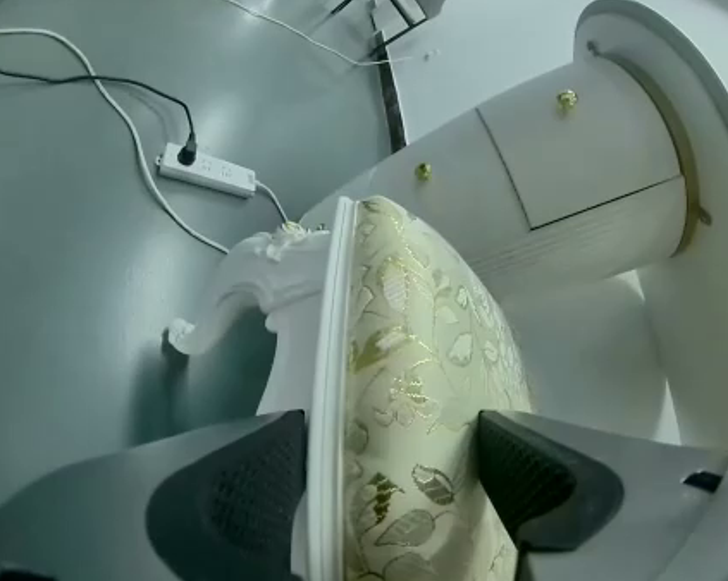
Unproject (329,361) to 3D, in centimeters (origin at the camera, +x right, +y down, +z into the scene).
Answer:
(-1.3, 2.6, 9.6)

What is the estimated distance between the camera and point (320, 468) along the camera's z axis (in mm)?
79

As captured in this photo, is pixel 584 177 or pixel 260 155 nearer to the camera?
pixel 584 177

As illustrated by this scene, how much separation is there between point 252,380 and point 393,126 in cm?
146.3

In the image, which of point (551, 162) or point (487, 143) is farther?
point (487, 143)

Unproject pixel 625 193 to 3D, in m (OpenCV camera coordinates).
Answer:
(0.309, -0.119, 0.208)

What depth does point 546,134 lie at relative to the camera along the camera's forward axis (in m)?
0.256

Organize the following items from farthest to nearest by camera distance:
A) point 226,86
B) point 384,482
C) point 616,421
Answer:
point 226,86, point 616,421, point 384,482

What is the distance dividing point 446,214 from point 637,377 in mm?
672

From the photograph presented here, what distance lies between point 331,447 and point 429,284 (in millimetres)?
72

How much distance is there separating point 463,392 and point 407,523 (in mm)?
52

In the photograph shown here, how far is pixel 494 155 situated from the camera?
0.305 meters

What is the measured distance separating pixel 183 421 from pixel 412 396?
439 mm

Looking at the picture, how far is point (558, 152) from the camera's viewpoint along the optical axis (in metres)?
0.250

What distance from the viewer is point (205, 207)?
47.7 centimetres

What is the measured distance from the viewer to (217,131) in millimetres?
534

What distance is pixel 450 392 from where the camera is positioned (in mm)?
92

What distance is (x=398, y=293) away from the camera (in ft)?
0.329

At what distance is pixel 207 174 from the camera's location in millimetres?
466

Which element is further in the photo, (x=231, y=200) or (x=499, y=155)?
(x=231, y=200)

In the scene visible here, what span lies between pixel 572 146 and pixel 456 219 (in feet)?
0.601

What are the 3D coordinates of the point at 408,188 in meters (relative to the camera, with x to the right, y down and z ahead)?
(0.068, -0.163, 0.392)

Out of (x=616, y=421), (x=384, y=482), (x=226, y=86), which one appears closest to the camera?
(x=384, y=482)
